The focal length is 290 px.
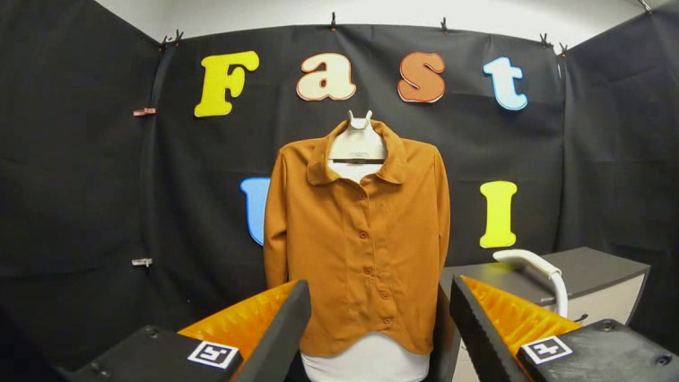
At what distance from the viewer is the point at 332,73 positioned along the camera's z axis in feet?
3.470

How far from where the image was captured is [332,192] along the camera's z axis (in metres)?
0.659

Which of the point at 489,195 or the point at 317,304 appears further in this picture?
the point at 489,195

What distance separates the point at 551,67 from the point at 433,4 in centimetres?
73.8

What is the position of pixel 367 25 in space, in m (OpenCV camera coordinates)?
(0.098, -0.817, 1.079)

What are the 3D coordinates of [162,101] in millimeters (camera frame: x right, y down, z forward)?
(-770, -402, 1035)

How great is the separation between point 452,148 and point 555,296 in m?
0.795

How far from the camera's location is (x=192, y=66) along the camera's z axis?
1.045 meters

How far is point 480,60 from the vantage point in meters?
1.066

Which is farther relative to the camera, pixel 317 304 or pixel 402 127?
pixel 402 127

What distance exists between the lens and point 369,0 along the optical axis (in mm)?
1218

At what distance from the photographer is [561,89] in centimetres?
104.4

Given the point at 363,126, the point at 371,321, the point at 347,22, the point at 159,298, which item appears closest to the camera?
the point at 371,321

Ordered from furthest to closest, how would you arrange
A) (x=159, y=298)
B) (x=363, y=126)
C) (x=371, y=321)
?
(x=159, y=298) > (x=363, y=126) > (x=371, y=321)

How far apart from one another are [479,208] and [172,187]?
122.3 cm

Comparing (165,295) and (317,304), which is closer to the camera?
(317,304)

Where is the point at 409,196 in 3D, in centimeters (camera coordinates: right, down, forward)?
(15.8, 1.7, 65.4)

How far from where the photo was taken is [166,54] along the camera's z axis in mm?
1049

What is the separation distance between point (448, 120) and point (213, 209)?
0.998 meters

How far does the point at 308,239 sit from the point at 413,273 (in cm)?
24.6

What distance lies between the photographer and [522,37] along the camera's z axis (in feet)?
3.842

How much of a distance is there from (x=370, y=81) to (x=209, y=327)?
1131 millimetres

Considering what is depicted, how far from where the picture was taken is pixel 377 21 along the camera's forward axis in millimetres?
1183
